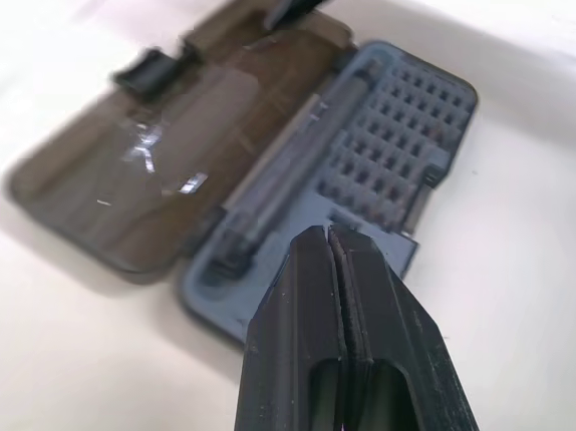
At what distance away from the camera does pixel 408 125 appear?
0.222 meters

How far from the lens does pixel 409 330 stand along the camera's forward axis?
0.203ft

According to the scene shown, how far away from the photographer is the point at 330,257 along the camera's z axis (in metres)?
0.075

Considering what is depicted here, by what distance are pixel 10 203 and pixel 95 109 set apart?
61mm

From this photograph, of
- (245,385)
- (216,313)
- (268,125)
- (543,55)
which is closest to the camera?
(245,385)

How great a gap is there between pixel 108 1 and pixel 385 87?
0.191 m

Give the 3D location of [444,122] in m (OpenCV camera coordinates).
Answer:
(0.087, -0.052, 0.220)

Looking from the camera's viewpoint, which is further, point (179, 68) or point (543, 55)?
point (543, 55)

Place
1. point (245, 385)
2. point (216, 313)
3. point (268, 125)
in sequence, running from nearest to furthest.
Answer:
point (245, 385) < point (216, 313) < point (268, 125)

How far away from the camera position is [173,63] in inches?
8.58

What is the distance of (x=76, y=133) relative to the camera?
194 mm

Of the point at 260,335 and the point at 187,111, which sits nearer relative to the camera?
the point at 260,335

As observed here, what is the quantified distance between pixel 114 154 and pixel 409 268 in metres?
0.151

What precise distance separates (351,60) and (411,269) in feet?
0.428

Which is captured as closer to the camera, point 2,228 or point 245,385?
point 245,385

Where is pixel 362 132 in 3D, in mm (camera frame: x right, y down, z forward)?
(40, -44, 211)

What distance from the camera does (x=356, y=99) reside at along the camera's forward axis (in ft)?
0.723

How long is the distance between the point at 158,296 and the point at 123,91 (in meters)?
0.113

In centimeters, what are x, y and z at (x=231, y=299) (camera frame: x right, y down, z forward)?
(-2.3, 3.4, 16.3)

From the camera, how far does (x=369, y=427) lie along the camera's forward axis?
6.1cm

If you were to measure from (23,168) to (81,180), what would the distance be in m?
0.027

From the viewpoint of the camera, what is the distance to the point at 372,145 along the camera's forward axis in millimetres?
208

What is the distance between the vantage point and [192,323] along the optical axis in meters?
0.167
